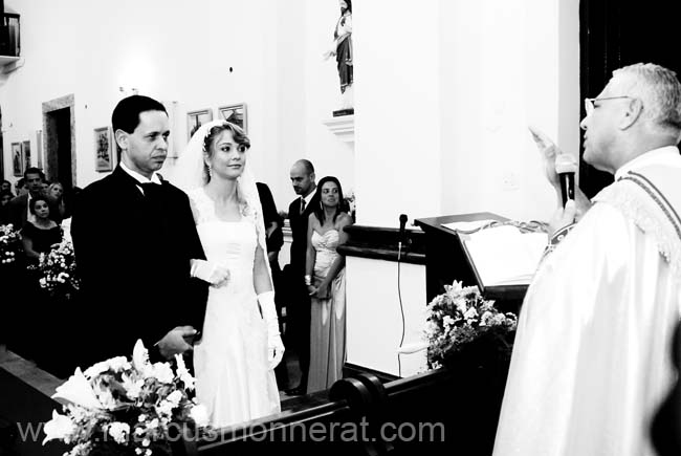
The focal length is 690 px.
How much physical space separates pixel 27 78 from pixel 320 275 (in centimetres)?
1345

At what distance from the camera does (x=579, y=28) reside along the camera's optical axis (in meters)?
4.30

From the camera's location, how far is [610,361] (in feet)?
6.68

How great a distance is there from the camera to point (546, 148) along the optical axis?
3.21 m

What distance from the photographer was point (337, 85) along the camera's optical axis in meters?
8.02

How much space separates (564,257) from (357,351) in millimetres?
3335

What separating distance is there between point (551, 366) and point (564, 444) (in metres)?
0.22

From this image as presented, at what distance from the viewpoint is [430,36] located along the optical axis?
4.65 meters

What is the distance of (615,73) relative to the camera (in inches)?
92.7

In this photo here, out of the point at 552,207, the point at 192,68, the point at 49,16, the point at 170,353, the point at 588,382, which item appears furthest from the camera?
the point at 49,16

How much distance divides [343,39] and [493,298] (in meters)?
4.71

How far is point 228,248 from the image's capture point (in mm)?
3523

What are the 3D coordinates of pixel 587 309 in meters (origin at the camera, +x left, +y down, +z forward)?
(-0.72, 0.24, 2.04)

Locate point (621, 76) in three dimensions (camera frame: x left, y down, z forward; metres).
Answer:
(-0.93, -0.50, 2.30)

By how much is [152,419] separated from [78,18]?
45.7 feet

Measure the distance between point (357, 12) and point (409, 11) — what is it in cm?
51

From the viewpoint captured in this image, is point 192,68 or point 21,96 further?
point 21,96

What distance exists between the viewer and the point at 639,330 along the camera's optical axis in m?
2.02

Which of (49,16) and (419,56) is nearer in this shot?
(419,56)

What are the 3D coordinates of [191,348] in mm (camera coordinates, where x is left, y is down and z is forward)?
(634, 512, 2949)

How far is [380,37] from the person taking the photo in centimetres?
499

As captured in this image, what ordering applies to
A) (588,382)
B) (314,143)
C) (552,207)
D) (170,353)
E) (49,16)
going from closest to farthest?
(588,382) → (170,353) → (552,207) → (314,143) → (49,16)

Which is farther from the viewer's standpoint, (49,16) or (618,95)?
(49,16)
